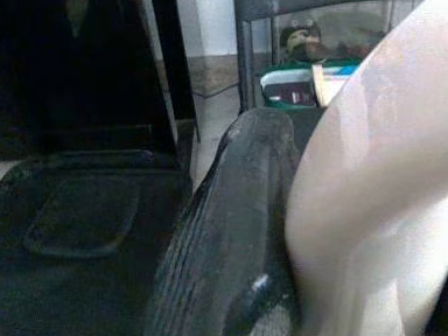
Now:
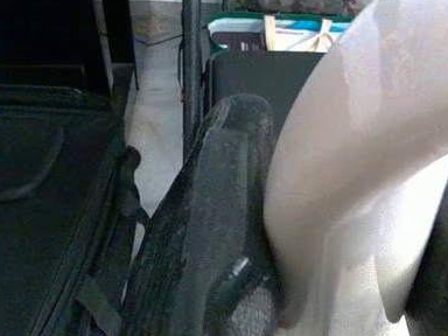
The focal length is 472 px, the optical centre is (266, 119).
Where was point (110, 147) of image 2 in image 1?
[180, 204]
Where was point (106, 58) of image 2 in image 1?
[170, 115]
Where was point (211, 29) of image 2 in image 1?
[263, 83]
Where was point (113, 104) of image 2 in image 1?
[180, 161]
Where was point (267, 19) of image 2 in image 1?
[315, 68]
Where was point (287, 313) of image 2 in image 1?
on the gripper
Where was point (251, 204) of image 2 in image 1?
on the gripper
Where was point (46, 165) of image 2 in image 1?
[125, 222]
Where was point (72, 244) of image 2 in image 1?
hidden
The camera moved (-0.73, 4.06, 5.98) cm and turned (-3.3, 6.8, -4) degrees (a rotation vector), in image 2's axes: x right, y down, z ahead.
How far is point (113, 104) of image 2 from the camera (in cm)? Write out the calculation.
Match in image 1: (180, 161)
Lens distortion: small
Without the rotation = (180, 161) rotated by (3.3, -6.8, 4) degrees = (119, 126)
Shift in y = 126 - 104 = 22 px
Pixels from centre = 126 - 119 = 7 px
Depth = (focal length * move down - pixels from centre * move ahead) / shift = (472 * 4.06 - 7 * 5.98) / 22 = (1916.32 - 41.86) / 22 = 1874.46 / 22 = 85.2 cm
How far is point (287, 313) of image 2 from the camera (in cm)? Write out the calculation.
Match in image 1: it moves with the camera, so can't triangulate
Estimated depth ~ 6.8 cm
